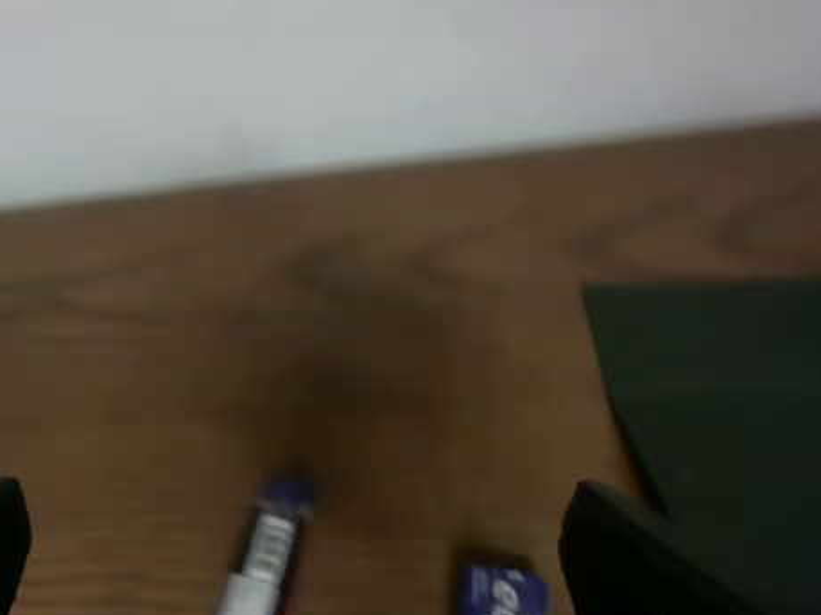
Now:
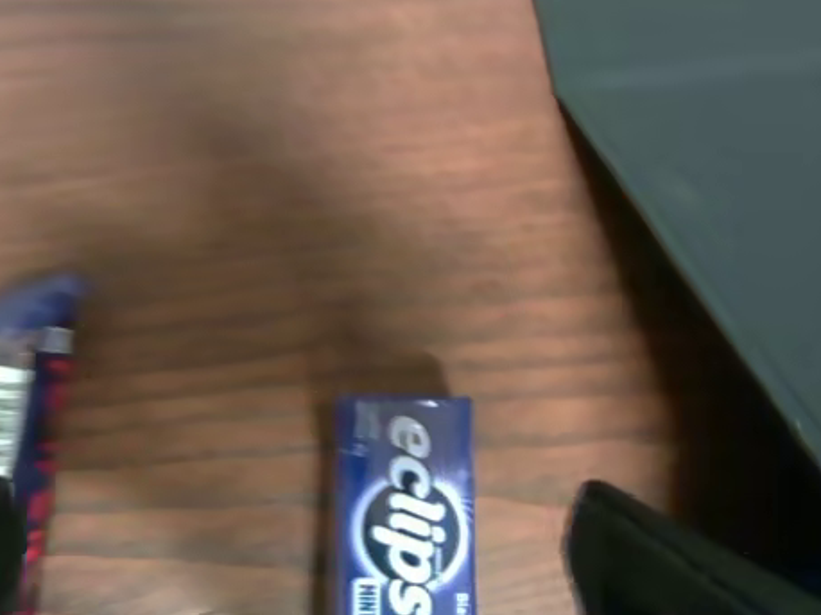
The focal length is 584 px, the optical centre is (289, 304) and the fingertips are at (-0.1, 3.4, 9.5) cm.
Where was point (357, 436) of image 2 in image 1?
[473, 590]
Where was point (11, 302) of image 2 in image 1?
[283, 485]
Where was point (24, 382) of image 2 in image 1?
[290, 530]
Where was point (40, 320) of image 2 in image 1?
[300, 497]
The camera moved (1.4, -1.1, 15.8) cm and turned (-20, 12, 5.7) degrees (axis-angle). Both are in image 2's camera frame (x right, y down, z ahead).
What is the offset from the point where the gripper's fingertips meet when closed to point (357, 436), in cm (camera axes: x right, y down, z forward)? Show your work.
In image 1: (473, 590)
Lens distortion: small
Without the rotation = (473, 590) rotated by (20, -12, -5.7) degrees = (348, 348)
Shift in y = 348 - 436 = -88 px
Pixels from centre = 348 - 304 = 44 px
Depth = (focal length · move down - pixels from centre · move ahead) / shift = (584 · (-1.1) - 44 · 15.8) / (-88) = (-642.4 - 695.2) / (-88) = -1337.6 / (-88) = 15.2 cm
Right of the camera = (x - centre x) · depth / focal length = (357 - 289) · 15.2 / 584 = 1.8 cm
Down from the camera = (y - centre y) · depth / focal length = (436 - 304) · 15.2 / 584 = 3.4 cm
Offset = (right, down, depth) - fingertips = (1.8, 3.4, 15.2) - (-0.1, 3.4, 9.5) = (1.9, 0.0, 5.7) cm
Would the fingertips close on that exact spot? no
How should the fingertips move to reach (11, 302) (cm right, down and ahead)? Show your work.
In image 1: (283, 485)
Lens distortion: small
Without the rotation = (283, 485) rotated by (20, -12, -5.7) degrees = (168, 283)
Shift in x = 168 - 11 = 157 px
Pixels from centre = 168 - 289 = -121 px
Depth = (focal length · move right - pixels from centre · move ahead) / shift = (584 · 1.4 - (-121) · 15.8) / 157 = (817.6 - (-1911.8)) / 157 = 2729.4 / 157 = 17.4 cm
Right of the camera = (x - centre x) · depth / focal length = (11 - 289) · 17.4 / 584 = -8.3 cm
Down from the camera = (y - centre y) · depth / focal length = (302 - 304) · 17.4 / 584 = -0.1 cm
Offset = (right, down, depth) - fingertips = (-8.3, -0.1, 17.4) - (-0.1, 3.4, 9.5) = (-8.2, -3.5, 7.9) cm
Would the fingertips close on that exact spot? no
